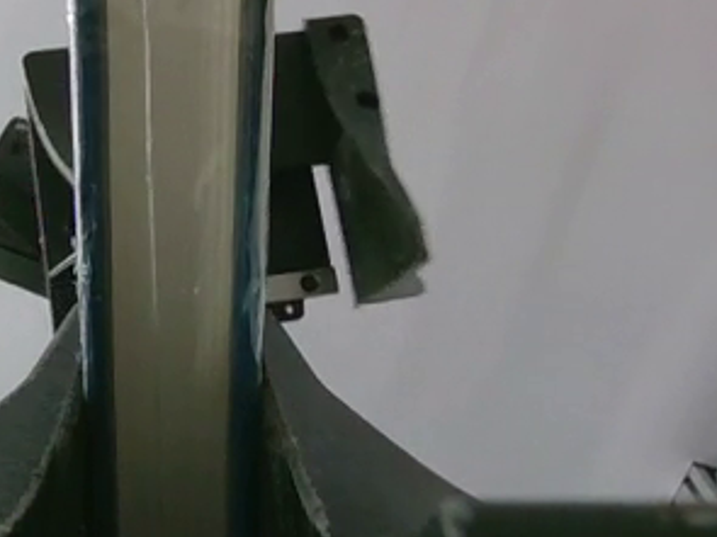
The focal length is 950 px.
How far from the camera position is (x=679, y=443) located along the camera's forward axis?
0.888 meters

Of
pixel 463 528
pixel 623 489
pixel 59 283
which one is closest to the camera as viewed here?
pixel 463 528

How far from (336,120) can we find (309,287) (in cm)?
6.1

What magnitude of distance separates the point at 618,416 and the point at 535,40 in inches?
13.28

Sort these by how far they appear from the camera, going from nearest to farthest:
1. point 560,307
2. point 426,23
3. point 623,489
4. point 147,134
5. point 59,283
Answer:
point 147,134 → point 59,283 → point 426,23 → point 560,307 → point 623,489

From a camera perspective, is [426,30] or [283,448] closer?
[283,448]

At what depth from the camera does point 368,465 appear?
0.089 meters

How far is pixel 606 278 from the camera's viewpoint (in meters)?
0.823

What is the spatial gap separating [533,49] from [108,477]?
0.690 m

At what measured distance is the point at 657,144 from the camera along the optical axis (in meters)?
0.782

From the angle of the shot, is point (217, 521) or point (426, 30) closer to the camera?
point (217, 521)

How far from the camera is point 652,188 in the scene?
31.32 inches

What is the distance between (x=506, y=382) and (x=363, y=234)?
0.575 m

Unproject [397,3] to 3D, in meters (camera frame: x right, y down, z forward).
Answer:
(0.029, -0.202, 0.726)

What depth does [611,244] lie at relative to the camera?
812 millimetres

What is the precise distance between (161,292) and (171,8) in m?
0.029

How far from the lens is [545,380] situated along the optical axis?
85.7 centimetres

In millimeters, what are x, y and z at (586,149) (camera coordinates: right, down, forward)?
(175, -94, 779)

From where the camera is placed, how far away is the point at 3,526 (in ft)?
0.220

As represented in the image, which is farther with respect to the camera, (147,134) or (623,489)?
(623,489)

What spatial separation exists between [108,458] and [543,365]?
0.773 meters

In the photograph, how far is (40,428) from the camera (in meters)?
0.093

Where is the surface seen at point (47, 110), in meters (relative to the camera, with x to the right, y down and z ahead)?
(-0.101, -0.051, 0.296)
